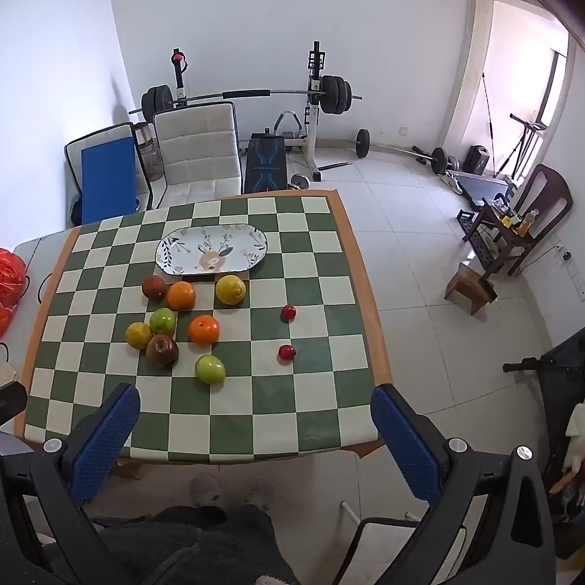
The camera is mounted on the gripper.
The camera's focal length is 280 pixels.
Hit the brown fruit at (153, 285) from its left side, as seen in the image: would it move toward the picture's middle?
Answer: Yes
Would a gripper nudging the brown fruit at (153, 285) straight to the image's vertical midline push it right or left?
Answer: Right
